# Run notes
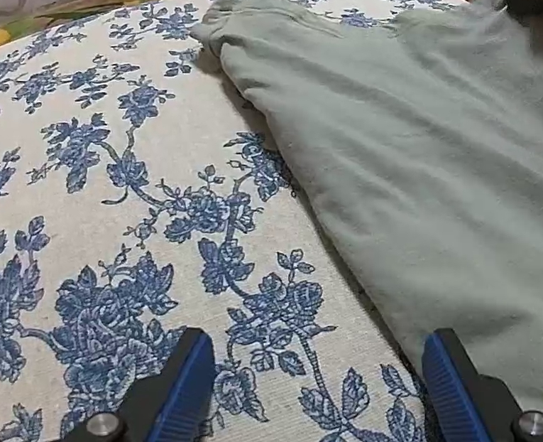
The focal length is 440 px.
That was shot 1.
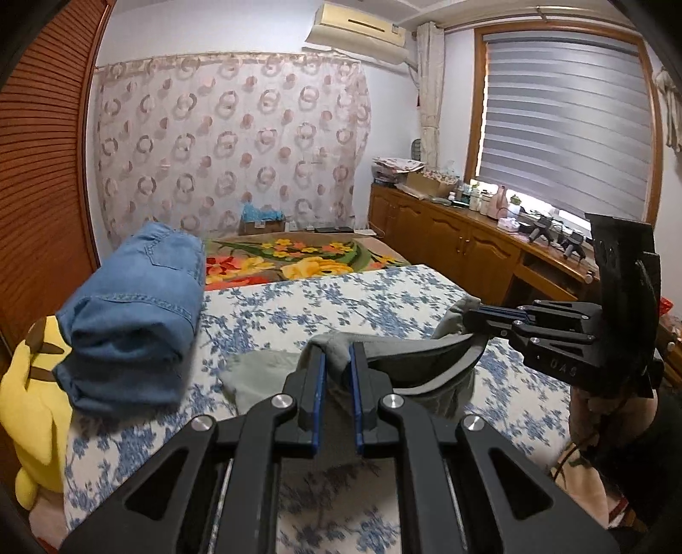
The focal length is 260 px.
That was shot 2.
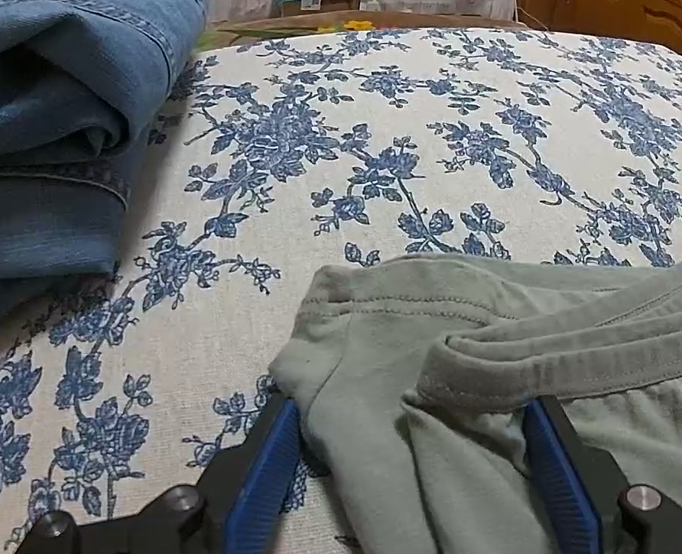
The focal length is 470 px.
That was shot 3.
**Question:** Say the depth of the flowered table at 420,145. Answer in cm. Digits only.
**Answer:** 22.1

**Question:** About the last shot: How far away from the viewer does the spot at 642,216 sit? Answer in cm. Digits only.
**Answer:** 18.4

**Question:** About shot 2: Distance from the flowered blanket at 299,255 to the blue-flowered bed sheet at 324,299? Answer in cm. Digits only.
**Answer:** 84.8

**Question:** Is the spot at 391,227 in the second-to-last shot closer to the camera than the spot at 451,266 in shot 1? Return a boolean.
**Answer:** false

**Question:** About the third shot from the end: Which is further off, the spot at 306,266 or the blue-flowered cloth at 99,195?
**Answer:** blue-flowered cloth at 99,195

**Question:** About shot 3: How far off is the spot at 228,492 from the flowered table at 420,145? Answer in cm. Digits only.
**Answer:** 18.5

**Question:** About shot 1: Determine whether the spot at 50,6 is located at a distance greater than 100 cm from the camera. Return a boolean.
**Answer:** true

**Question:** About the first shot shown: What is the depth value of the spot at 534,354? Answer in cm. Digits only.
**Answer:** 10.9

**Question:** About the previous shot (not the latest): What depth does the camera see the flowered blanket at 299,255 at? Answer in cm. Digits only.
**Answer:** 125.1

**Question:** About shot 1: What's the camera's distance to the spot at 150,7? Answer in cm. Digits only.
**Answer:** 31.8

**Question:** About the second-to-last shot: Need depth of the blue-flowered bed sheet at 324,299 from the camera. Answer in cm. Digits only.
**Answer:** 43.4

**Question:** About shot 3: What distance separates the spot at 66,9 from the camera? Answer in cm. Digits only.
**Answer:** 12.0

